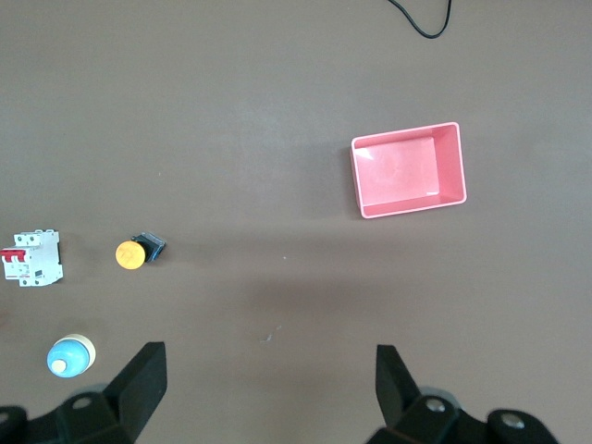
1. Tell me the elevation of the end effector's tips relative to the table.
39.2 cm
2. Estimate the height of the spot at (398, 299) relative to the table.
0.0 cm
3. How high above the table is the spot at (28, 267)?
6.5 cm
